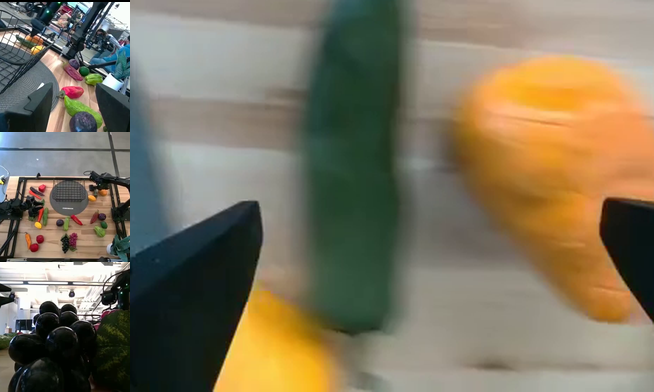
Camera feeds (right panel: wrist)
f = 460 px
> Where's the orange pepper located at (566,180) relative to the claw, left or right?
Right
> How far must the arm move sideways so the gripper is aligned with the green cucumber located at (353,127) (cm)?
Left 2.2 cm
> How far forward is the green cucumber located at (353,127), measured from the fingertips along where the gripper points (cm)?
3.8 cm
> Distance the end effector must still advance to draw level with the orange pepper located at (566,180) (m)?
0.021 m
